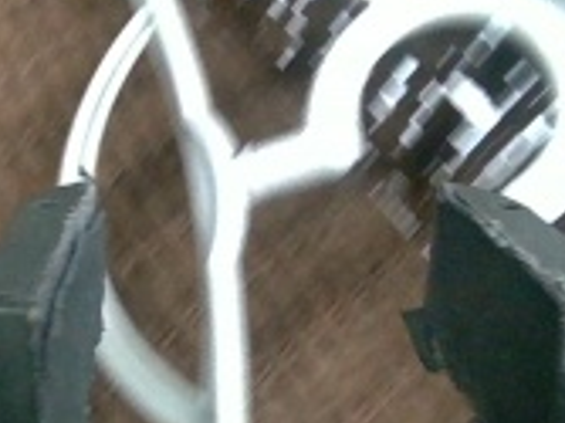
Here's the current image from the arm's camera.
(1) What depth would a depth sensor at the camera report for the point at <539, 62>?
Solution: about 16.6 centimeters
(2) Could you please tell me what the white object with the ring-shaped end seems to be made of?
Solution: Probably plastic
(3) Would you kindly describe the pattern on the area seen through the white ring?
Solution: Black with broken, blocky white stripes
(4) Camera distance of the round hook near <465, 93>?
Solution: about 20.3 centimeters
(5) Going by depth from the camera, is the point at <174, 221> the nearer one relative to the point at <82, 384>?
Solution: no
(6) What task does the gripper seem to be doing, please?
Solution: The gripper seems to be reaching for or handling a white, hanger-like object.
